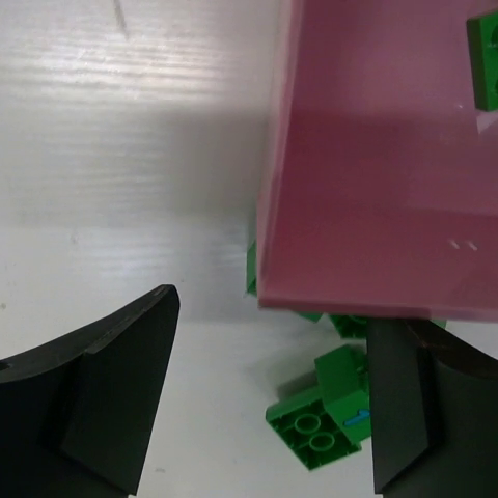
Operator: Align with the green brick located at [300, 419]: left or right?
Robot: Right
